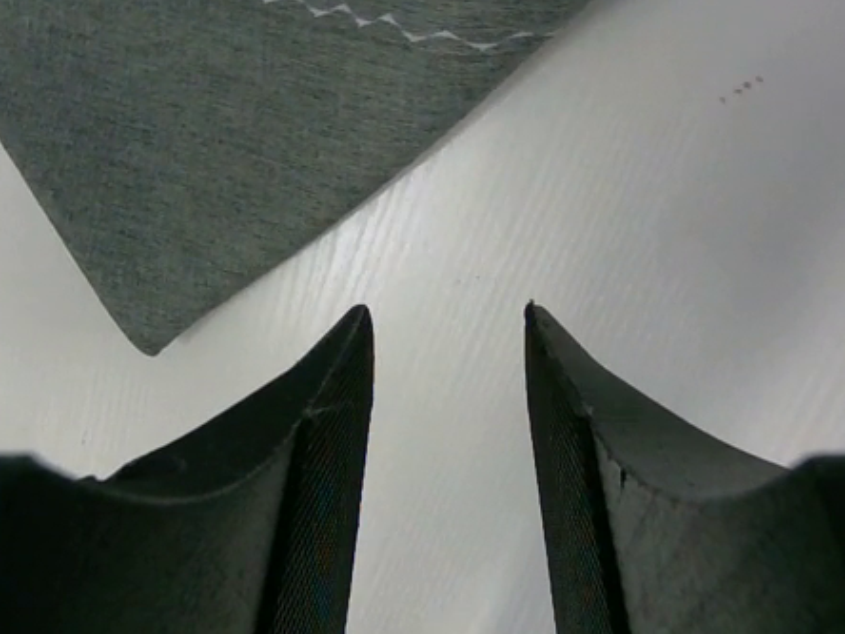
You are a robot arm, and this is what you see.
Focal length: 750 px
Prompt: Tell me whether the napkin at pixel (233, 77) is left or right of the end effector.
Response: Left, I think.

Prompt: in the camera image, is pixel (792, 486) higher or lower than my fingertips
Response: Pixel (792, 486) is lower in the camera image.

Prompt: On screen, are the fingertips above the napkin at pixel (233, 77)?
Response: No.

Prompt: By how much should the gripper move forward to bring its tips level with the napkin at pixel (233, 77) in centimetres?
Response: Estimated 14.3 cm.

